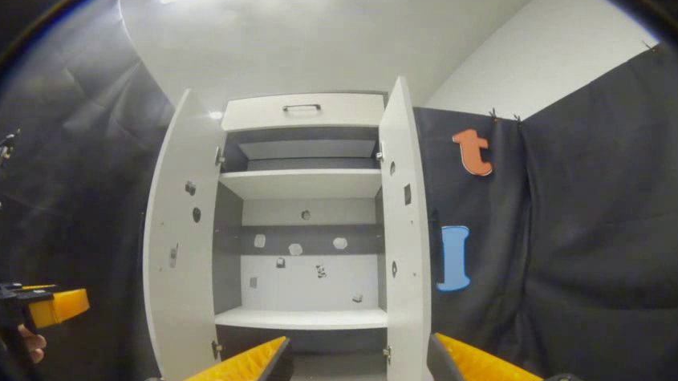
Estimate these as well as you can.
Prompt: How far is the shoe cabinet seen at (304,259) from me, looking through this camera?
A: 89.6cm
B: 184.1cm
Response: A

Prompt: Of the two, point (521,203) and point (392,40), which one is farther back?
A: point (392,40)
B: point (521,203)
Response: A

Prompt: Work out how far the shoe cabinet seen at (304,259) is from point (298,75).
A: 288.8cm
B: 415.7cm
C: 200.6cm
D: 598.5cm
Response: C

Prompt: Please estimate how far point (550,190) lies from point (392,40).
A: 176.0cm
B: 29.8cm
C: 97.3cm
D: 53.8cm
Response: A

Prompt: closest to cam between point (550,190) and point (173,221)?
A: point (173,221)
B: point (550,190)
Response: A

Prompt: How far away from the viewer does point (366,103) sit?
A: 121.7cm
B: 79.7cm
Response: B

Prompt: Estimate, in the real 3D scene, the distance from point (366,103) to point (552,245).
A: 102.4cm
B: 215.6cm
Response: A

